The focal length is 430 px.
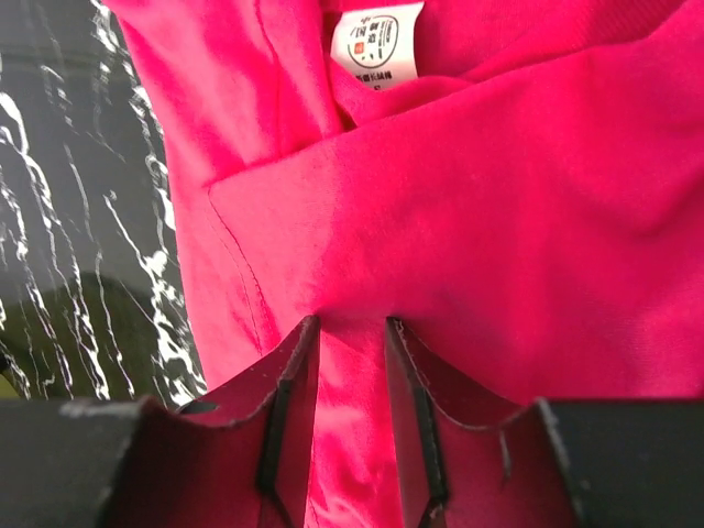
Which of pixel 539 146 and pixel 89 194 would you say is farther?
pixel 89 194

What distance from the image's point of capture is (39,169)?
26.0 cm

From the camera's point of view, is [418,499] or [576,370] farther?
[576,370]

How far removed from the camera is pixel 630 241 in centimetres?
10.1

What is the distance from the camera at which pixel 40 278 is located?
30.9 centimetres

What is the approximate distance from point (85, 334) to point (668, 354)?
1.079 ft

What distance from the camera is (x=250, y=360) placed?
0.609 ft

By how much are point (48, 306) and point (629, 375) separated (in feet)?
1.19

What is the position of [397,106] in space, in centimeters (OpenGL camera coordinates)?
(1.1, 4.5, -11.9)

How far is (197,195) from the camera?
169 mm

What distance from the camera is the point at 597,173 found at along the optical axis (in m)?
0.10

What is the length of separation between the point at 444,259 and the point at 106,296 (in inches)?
9.05

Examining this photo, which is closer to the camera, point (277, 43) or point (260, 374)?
point (260, 374)

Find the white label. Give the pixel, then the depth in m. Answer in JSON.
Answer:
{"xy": [378, 44], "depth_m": 0.117}

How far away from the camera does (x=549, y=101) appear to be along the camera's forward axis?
0.10 metres

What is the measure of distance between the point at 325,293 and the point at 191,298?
0.263ft

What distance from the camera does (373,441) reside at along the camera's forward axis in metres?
0.16

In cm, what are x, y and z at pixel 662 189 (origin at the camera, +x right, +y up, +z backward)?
(6.8, 1.8, -9.4)
